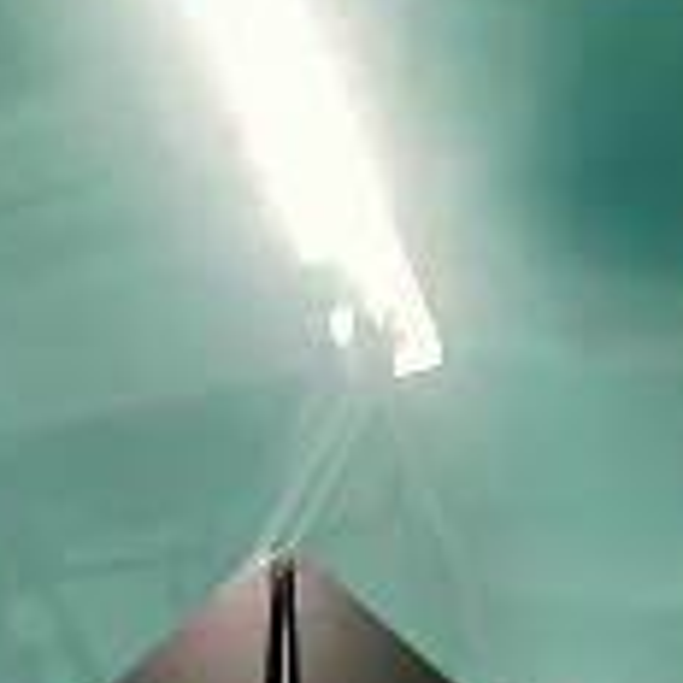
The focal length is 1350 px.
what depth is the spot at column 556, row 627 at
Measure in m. 0.241
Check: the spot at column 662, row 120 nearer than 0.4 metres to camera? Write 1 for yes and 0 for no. 1
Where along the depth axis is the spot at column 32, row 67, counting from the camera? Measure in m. 0.216
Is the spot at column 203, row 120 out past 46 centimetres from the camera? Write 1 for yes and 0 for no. 0
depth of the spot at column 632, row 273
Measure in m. 0.208
